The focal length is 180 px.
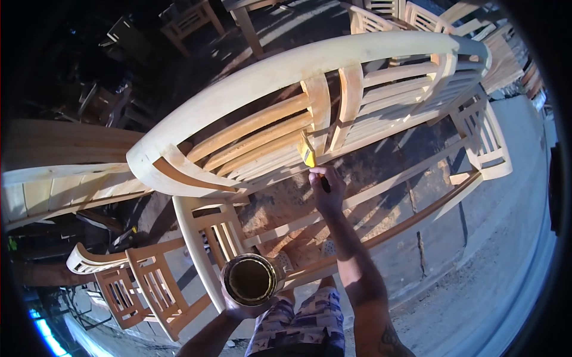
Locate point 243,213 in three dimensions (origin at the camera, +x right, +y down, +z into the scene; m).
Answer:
(-0.284, 0.183, 1.300)

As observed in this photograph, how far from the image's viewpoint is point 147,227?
1521mm

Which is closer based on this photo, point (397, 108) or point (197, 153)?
point (197, 153)

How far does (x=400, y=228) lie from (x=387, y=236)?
82mm

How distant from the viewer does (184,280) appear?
1346mm

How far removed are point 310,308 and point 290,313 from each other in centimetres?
11.7

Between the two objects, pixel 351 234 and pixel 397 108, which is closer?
pixel 351 234

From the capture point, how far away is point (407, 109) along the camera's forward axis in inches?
23.88

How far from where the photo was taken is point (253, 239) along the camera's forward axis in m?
0.863

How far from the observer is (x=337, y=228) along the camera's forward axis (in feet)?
1.323

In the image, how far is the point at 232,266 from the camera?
0.326 meters

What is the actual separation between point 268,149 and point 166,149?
280mm

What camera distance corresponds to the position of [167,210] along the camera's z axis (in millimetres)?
1507

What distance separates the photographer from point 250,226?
1282 millimetres

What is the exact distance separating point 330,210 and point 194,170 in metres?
0.362

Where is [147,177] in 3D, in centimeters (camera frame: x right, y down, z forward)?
(-36.8, -3.0, 40.0)

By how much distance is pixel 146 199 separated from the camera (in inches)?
63.53

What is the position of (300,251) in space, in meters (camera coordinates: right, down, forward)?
(0.126, 0.445, 1.231)

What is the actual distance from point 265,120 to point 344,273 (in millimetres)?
395

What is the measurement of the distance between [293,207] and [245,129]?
3.117 ft
